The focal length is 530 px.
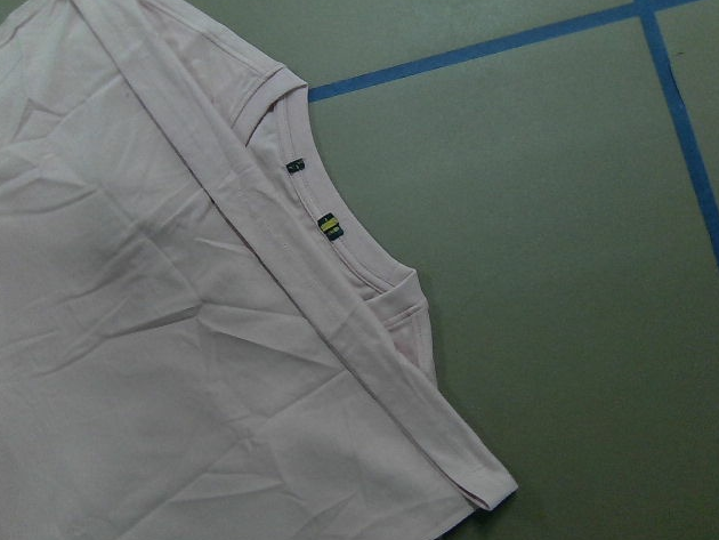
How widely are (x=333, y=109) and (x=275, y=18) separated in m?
0.084

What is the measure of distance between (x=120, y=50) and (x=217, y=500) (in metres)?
0.329

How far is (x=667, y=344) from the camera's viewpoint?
1.028ft

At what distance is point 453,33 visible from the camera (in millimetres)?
361

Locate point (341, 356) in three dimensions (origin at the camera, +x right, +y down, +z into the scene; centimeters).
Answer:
(-1.1, 5.4, 33.0)

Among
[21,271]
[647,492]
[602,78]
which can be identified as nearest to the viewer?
[647,492]

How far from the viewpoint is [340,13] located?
0.375 metres

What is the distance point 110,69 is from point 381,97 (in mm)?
208

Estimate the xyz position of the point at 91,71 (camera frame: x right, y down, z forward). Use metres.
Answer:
(-0.202, -0.150, 0.397)

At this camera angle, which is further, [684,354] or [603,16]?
[603,16]

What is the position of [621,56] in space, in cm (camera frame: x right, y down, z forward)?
(17.0, -13.9, 34.2)

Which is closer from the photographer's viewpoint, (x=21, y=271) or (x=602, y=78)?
(x=602, y=78)

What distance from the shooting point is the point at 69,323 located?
367mm

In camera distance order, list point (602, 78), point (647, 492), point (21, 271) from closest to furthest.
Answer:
1. point (647, 492)
2. point (602, 78)
3. point (21, 271)

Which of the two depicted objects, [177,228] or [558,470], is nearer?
[558,470]

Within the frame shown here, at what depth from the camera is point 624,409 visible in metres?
0.309

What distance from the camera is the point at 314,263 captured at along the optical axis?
13.76 inches

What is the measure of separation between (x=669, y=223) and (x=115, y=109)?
1.267 ft

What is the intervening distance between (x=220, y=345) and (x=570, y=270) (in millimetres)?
230

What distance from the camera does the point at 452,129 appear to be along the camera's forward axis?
1.154ft

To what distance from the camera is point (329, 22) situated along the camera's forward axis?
37.5 centimetres

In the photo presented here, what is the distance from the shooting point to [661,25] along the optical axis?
34.1 cm

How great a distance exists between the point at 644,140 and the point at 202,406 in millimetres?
331
